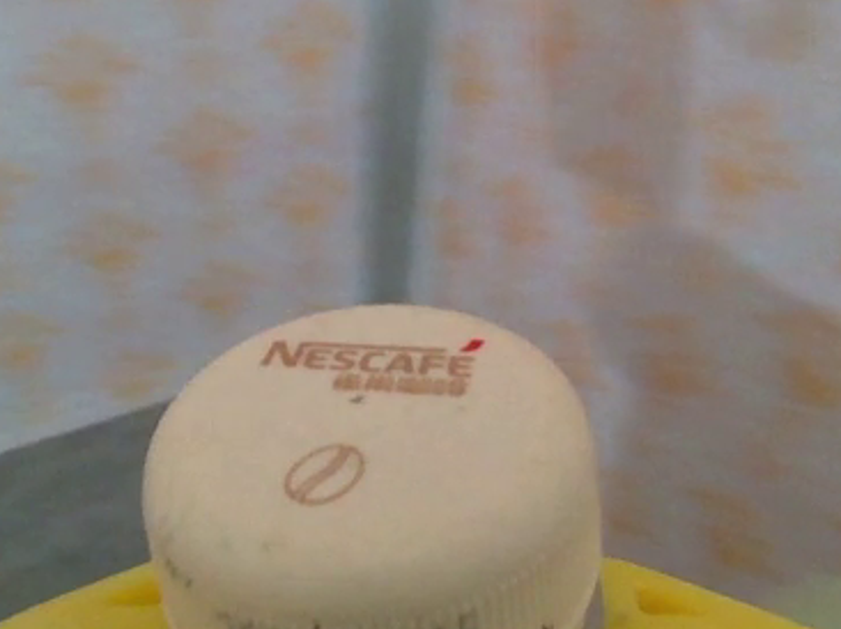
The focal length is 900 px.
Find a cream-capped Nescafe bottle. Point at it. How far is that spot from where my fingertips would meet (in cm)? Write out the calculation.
Where the fingertips would meet: pixel (419, 603), depth ~ 9.3 cm
Cream-capped Nescafe bottle: pixel (373, 503), depth ~ 6.0 cm
Ahead = object depth - fingertip depth = 6.0 - 9.3 = -3.3 cm
Right of the fingertips ~ -0.3 cm
Down from the fingertips ~ -1.9 cm
Straight-line distance = sqrt(ahead**2 + right**2 + down**2) = sqrt((-3.3)**2 + (-0.3)**2 + (-1.9)**2) = 3.8 cm
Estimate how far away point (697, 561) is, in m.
0.485
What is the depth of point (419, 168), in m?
0.646
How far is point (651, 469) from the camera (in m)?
0.504
